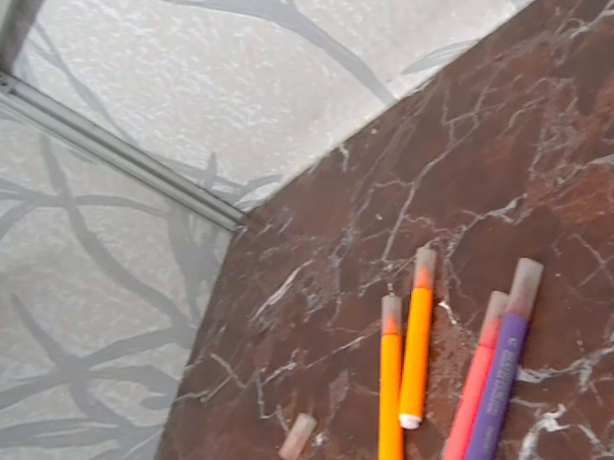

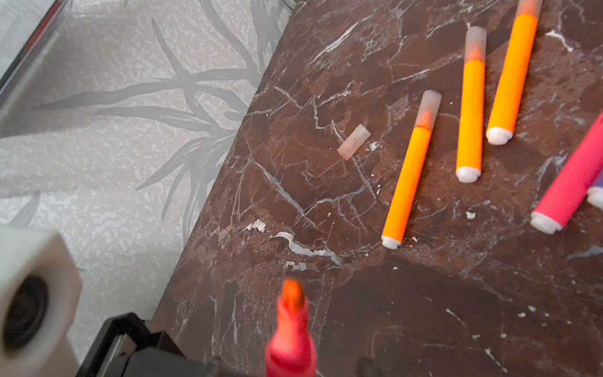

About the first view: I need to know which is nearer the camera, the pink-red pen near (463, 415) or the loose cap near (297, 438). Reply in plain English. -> Of the two, the pink-red pen near (463, 415) and the loose cap near (297, 438), the one nearest the camera is the pink-red pen.
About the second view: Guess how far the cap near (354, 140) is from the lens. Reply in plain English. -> Seen from the camera, the cap near (354, 140) lies at a depth of 33.7 cm.
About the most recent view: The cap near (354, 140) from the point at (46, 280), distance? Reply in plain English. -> The point at (46, 280) lies at a distance from the cap near (354, 140) of about 29.1 cm.
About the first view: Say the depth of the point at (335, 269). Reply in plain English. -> Relative to the camera, the point at (335, 269) sits at a depth of 58.3 cm.
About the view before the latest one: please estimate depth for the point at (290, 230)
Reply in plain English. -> The depth of the point at (290, 230) is 73.5 cm.
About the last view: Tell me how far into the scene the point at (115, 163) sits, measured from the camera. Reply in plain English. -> The estimated depth of the point at (115, 163) from the camera is 57.0 cm.
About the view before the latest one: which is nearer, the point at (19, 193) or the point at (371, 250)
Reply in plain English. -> Comparing the point at (19, 193) and the point at (371, 250), the smaller distance from the camera belongs to the point at (371, 250).
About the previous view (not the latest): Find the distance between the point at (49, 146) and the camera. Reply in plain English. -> The point at (49, 146) appears at a camera distance of 88.1 cm.
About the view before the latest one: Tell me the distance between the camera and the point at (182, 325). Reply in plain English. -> The depth of the point at (182, 325) is 90.3 cm.
